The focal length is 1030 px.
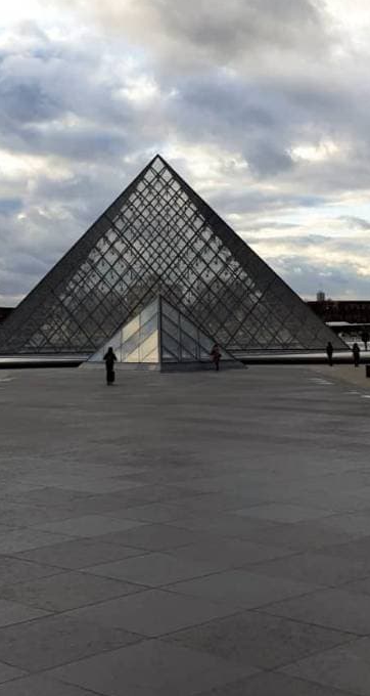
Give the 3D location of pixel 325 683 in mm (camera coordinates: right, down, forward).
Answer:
(579, 1377, 4486)

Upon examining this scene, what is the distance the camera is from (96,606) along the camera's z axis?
5.71m

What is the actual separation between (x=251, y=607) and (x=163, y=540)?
1.72 metres

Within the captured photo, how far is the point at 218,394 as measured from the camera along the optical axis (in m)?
22.2

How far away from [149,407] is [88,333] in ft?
79.9

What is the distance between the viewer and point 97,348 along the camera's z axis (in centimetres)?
4145

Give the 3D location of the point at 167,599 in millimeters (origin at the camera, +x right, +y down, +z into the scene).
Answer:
(-101, 1359, 5817)

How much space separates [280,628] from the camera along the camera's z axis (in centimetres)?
527

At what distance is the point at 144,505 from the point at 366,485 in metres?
2.21

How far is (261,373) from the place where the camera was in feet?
103

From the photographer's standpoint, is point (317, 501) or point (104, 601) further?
point (317, 501)

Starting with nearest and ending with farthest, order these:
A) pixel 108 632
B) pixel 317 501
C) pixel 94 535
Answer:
pixel 108 632 → pixel 94 535 → pixel 317 501

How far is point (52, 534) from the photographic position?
762 centimetres

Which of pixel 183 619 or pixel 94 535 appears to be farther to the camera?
pixel 94 535

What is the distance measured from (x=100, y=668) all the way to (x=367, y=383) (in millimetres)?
21681

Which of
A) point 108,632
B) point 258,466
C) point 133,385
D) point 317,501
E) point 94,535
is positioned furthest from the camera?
point 133,385

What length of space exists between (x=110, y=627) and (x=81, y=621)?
0.20 meters

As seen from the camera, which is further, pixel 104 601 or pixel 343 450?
pixel 343 450

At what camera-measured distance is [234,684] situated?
4.48m

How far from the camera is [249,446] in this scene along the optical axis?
1269cm

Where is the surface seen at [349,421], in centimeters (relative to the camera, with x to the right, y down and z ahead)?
(248, 109, 1589)

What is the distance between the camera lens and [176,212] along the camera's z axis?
1718 inches

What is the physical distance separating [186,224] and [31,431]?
2944 centimetres
